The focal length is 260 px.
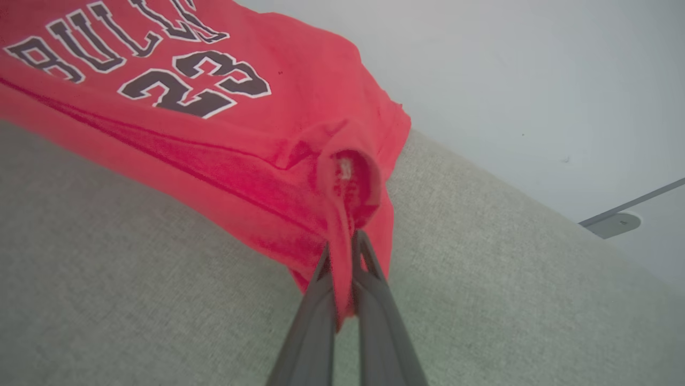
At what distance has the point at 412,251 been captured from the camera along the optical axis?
18.9 cm

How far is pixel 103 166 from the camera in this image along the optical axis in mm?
167

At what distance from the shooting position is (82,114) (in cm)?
15.8

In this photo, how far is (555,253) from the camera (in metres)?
0.222

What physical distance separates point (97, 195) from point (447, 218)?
0.243 meters

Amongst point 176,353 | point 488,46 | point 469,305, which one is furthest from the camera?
point 488,46

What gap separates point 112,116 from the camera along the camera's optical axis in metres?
0.155

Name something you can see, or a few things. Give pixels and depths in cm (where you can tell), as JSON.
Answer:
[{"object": "pale wall", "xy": [508, 80], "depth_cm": 31.3}, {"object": "grey bracket", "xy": [615, 222]}]

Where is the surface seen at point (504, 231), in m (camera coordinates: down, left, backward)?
(0.033, -0.136, -0.220)

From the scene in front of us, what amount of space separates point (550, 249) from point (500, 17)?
235 mm

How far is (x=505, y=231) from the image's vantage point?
0.220 m

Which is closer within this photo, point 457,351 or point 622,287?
point 457,351

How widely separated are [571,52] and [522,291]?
0.827 ft

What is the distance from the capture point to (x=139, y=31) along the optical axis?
216 mm

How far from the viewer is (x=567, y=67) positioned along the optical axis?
276 mm

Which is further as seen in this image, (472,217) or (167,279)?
(472,217)

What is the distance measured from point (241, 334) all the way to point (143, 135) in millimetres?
127

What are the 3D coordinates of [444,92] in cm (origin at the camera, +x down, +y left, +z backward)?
(-13.3, -13.8, -35.5)
